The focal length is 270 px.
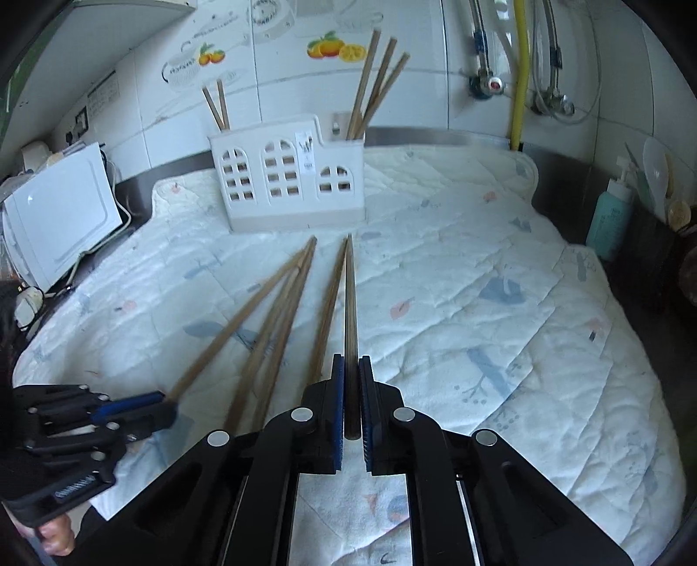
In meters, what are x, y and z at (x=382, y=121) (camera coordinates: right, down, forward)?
(0.058, -0.295, 0.381)

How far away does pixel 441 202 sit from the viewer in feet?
1.26

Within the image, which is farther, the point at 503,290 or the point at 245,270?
the point at 245,270

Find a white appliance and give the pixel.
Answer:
(60,213)

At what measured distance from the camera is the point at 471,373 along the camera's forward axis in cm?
15.3

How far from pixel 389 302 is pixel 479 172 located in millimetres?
323

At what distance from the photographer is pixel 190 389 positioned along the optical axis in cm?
15.6

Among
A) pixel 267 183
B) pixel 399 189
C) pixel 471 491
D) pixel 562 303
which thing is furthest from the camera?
pixel 399 189

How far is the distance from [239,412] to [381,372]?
9.1 cm

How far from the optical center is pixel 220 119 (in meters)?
0.28

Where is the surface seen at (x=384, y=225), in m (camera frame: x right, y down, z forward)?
(0.045, -0.089, 0.326)

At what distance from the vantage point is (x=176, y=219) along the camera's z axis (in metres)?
0.44

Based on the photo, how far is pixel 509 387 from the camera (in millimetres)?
140

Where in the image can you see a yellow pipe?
(522, 73)

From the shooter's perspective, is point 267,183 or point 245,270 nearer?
point 245,270

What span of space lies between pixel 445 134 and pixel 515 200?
0.17m

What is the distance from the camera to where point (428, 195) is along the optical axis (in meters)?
0.40

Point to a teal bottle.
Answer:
(610, 217)

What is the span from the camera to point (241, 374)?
16.7 cm

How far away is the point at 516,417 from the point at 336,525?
116 mm
